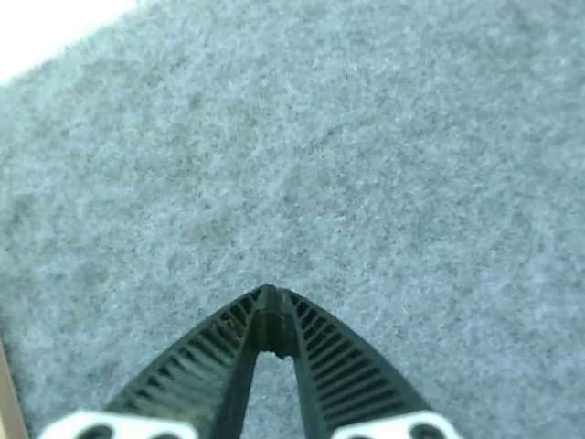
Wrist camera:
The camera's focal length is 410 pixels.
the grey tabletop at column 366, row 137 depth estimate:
5.8 inches.
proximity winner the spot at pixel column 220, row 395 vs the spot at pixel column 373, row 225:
The spot at pixel column 220, row 395.
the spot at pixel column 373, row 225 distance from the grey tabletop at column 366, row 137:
1.3 inches.
